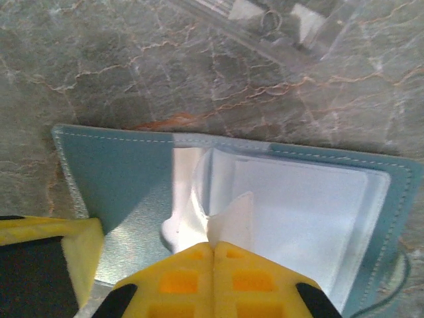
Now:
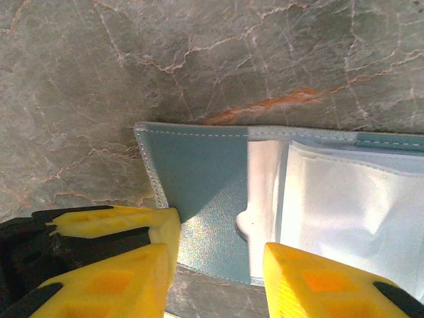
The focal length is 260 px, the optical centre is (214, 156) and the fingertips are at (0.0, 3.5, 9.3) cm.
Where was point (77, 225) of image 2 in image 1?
out of view
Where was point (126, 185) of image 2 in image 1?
[20, 205]
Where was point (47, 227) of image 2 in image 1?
out of view
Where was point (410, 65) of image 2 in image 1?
[259, 98]
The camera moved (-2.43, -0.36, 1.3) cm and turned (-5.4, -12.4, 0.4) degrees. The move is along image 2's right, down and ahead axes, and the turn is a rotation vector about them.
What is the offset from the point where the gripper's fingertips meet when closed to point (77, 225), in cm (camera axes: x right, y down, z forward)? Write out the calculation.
Match in image 1: out of view, so can't triangulate
Depth ≈ 11.3 cm
Right of the camera = (x − centre x) × depth / focal length = (77 − 214) × 11.3 / 260 = -6.0 cm
Down from the camera = (y − centre y) × depth / focal length = (225 − 156) × 11.3 / 260 = 3.0 cm
Offset = (right, down, depth) − fingertips = (-6.0, 3.0, 11.3) − (0.0, 3.5, 9.3) = (-6.0, -0.5, 2.0) cm
Is that point where the fingertips would close? no
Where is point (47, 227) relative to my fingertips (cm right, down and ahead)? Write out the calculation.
Match in image 1: out of view, so can't triangulate
Depth ≈ 10.9 cm
Right of the camera = (x − centre x) × depth / focal length = (47 − 214) × 10.9 / 260 = -7.0 cm
Down from the camera = (y − centre y) × depth / focal length = (227 − 156) × 10.9 / 260 = 3.0 cm
Offset = (right, down, depth) − fingertips = (-7.0, 3.0, 10.9) − (0.0, 3.5, 9.3) = (-7.0, -0.5, 1.6) cm
Is that point where the fingertips would close? no
